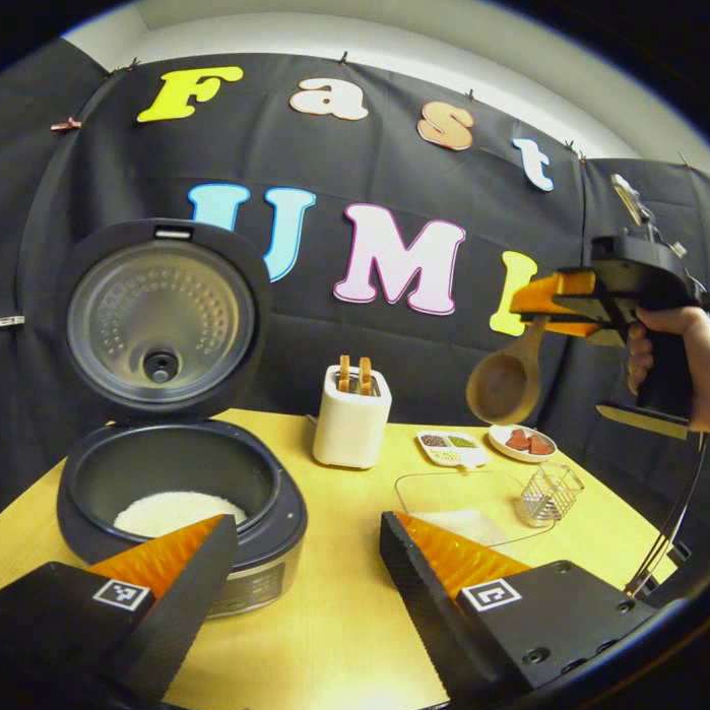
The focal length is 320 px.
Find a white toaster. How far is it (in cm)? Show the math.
Pixel: (351, 415)
Opposite edges: (318, 412), (386, 422)
Apparent size = √((386 − 318)² + (422 − 412)²) = 69 px
Real size ≈ 12.1 cm
Depth = focal length × real size / apparent size = 320 × 12.1 / 69 = 56.1 cm
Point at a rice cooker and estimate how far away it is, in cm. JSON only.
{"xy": [180, 480], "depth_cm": 37.7}
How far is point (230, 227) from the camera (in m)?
0.709
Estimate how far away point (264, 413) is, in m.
0.783
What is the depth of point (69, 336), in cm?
27.0
